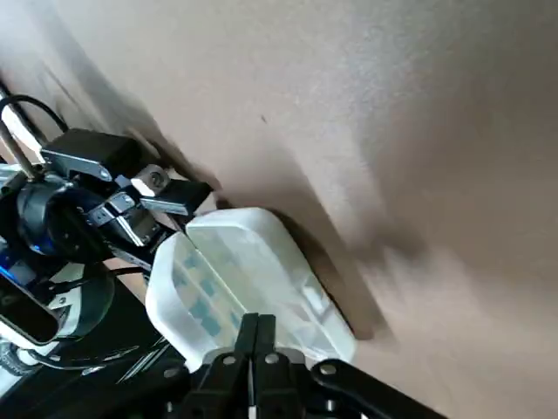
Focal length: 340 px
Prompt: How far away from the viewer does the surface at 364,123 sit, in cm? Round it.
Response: 10cm

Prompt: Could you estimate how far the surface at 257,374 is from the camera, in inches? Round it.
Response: 4in

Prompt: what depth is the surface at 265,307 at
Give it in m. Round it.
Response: 0.20m

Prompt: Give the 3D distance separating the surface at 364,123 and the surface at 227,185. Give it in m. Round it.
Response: 0.09m

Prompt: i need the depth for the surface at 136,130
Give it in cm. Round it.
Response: 21cm

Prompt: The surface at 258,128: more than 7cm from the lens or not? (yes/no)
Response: Yes

